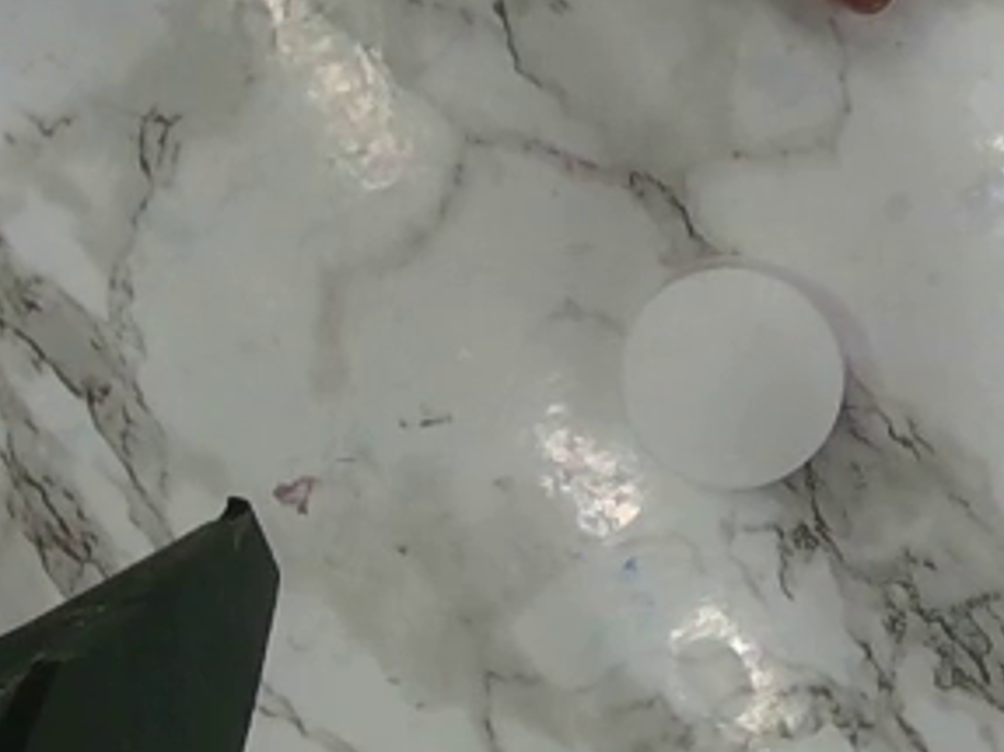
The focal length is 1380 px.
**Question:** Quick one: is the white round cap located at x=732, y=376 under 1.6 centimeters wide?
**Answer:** nope

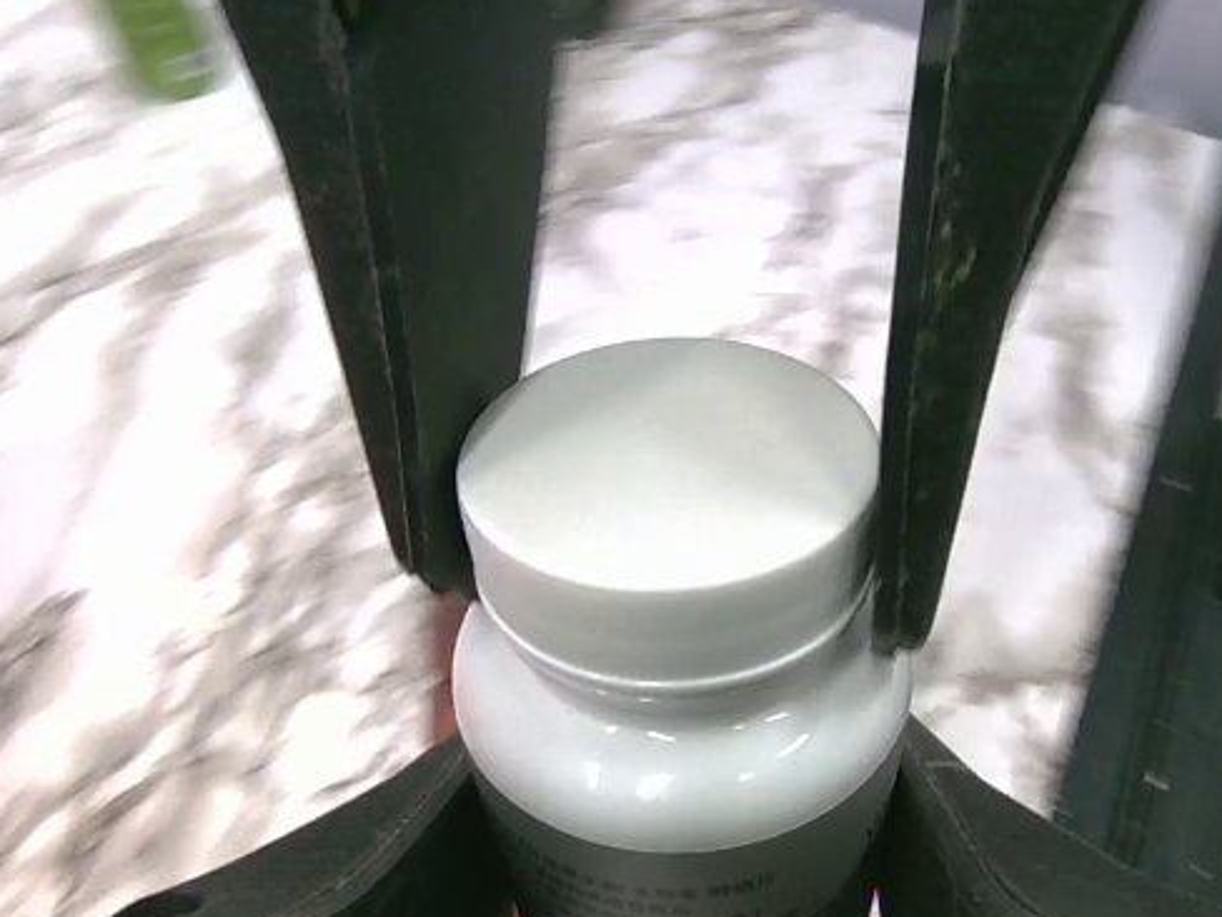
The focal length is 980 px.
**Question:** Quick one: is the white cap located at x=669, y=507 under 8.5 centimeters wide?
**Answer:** yep

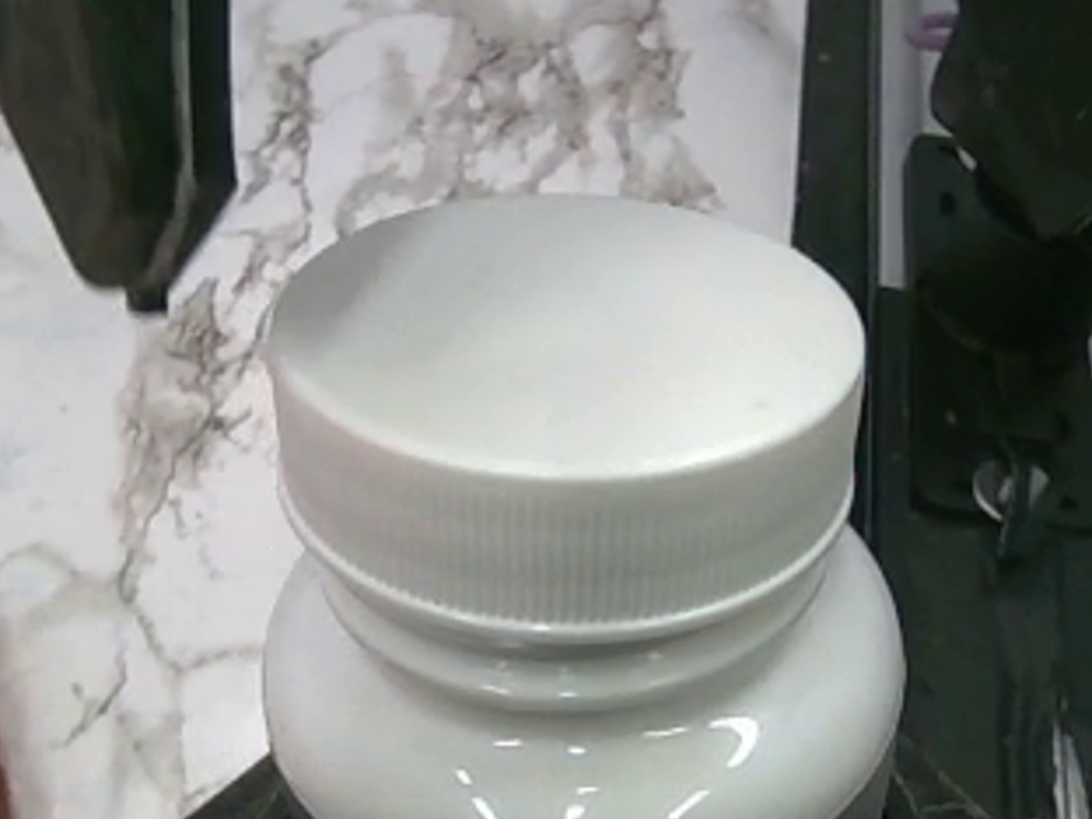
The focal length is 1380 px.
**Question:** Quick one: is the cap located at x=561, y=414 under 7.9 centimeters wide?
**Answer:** yep

